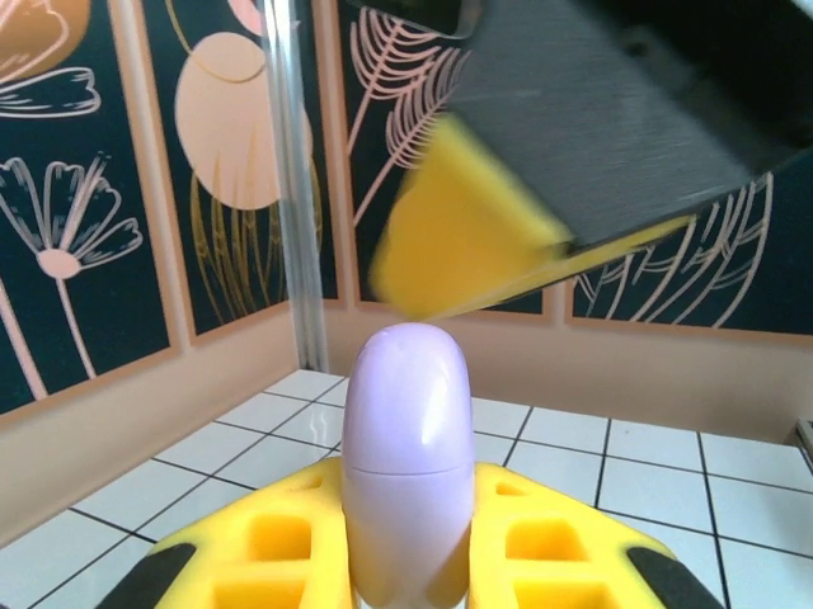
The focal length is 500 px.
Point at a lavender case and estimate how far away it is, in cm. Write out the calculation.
Position in the image: (407, 418)
Endpoints: (342, 466), (474, 466)
Apparent span = 474 − 342 = 132 px
Real span ≈ 1.9 cm
Depth = focal length × real span / apparent span = 500 × 1.9 / 132 = 7.2 cm
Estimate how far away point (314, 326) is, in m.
0.901
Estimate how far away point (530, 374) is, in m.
0.759
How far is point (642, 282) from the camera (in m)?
0.661
